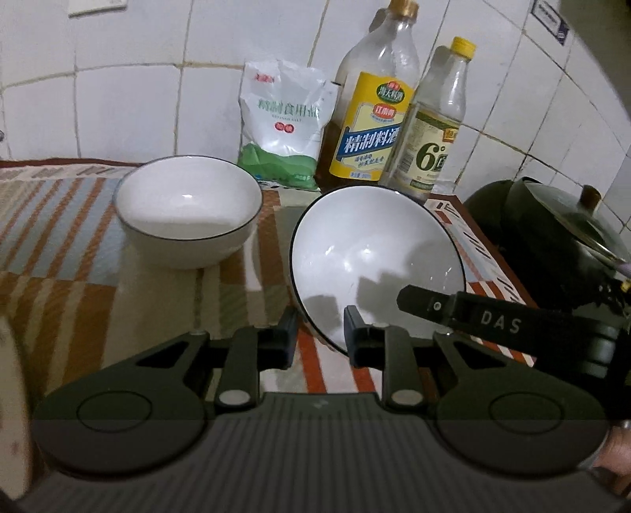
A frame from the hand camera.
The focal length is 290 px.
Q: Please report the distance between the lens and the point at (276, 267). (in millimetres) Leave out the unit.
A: 256
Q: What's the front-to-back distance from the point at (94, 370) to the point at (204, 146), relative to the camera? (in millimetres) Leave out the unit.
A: 209
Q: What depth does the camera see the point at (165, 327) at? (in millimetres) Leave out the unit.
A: 182
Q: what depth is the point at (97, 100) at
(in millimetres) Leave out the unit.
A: 259
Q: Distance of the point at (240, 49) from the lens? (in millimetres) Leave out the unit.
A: 276
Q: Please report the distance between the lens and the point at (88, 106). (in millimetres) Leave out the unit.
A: 258
